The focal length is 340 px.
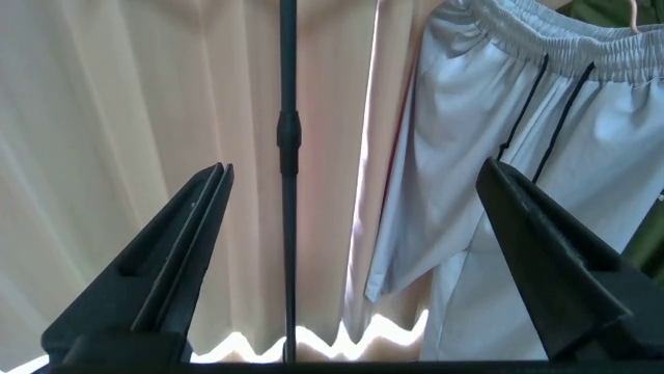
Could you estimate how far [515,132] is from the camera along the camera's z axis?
1.402ft
